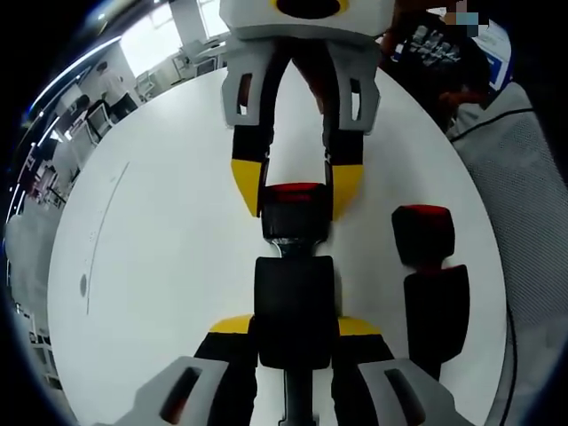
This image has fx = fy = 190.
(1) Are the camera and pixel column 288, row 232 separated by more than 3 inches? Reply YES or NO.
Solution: YES.
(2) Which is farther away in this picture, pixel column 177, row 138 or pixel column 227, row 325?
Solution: Pixel column 177, row 138.
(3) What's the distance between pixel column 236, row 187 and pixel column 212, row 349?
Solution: 5.8 inches.
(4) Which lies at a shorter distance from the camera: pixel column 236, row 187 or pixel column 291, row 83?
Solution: Pixel column 236, row 187.
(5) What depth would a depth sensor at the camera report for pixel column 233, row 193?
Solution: 6.8 inches.
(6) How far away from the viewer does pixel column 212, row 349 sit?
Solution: 2.5 inches.
